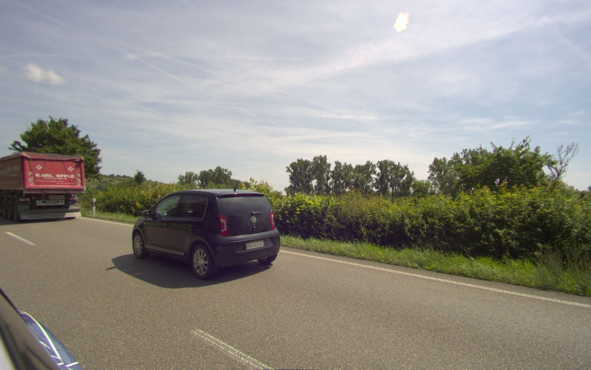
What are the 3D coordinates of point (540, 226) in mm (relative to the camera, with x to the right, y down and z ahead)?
(5151, 858, 6342)

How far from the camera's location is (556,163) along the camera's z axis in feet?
73.0

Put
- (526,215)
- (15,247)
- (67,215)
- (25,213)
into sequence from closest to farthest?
(526,215) → (15,247) → (25,213) → (67,215)

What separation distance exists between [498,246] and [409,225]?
2.03m

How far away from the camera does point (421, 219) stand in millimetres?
8062

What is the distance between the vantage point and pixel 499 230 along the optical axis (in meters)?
6.65

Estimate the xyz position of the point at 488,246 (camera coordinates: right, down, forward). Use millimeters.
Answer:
(4374, 1348, 6794)

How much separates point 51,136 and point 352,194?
98.5ft

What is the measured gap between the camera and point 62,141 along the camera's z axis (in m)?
28.4

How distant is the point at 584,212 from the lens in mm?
6062

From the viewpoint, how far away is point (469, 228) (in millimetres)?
7037

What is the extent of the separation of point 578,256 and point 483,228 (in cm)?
160

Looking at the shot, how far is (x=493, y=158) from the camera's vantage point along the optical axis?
76.2 ft

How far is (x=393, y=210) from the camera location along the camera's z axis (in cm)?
863

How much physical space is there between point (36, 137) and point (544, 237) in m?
35.6

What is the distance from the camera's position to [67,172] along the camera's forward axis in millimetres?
13588

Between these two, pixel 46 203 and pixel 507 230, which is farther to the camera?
pixel 46 203

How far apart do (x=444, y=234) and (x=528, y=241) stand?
5.43 ft

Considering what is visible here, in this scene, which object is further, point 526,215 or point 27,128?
point 27,128

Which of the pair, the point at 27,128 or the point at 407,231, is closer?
the point at 407,231

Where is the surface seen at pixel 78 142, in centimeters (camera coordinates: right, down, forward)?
(-2194, -417, 3167)

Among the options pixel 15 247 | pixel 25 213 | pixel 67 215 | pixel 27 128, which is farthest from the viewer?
pixel 27 128

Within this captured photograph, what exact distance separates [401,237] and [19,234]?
40.9 ft
